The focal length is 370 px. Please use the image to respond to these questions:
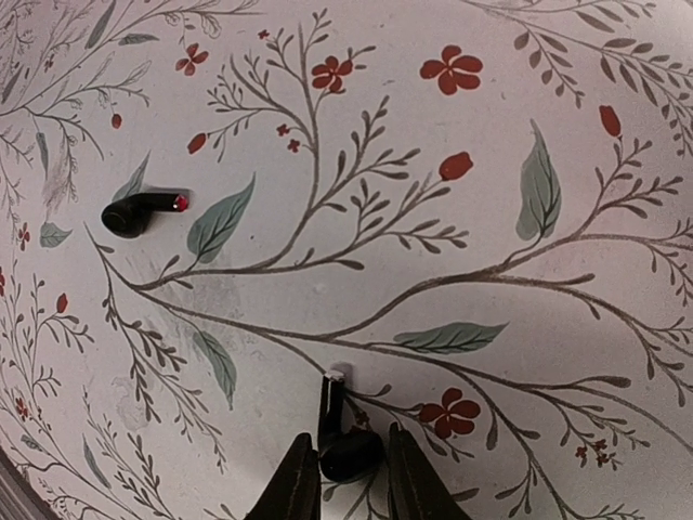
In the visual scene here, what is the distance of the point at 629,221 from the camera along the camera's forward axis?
8.0 centimetres

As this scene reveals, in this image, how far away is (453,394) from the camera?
0.09m

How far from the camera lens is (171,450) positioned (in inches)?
4.52

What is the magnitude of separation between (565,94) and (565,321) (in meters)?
0.06

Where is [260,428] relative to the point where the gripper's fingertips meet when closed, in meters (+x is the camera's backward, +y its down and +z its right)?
(-0.012, 0.001, -0.029)

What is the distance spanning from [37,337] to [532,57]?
238 millimetres

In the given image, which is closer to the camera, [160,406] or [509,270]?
[509,270]

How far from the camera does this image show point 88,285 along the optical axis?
12.7 cm

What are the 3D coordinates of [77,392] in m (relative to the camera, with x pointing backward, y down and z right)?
(-0.129, 0.061, -0.123)

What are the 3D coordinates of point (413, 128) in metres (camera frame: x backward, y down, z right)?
(-0.096, -0.035, 0.018)

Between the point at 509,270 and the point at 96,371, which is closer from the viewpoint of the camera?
the point at 509,270

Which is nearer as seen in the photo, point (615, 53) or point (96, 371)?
point (615, 53)

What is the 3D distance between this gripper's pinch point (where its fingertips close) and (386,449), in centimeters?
1.0

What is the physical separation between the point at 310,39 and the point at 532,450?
0.14m

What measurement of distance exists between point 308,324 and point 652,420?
108mm

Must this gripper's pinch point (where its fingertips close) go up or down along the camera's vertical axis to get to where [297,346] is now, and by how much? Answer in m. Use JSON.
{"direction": "up", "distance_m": 0.027}

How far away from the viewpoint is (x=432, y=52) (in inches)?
3.72

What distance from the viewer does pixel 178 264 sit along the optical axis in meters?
0.11

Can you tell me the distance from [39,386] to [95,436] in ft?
0.17

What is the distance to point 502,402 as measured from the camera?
8.8 cm

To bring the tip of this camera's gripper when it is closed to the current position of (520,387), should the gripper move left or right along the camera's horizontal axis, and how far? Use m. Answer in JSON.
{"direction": "right", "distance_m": 0.044}

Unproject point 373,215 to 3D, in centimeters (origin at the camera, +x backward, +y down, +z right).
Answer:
(-9.8, -1.1, 0.7)

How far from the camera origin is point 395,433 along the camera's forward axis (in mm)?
90

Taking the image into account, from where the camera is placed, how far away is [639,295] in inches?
3.11

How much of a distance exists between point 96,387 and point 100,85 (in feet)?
0.44
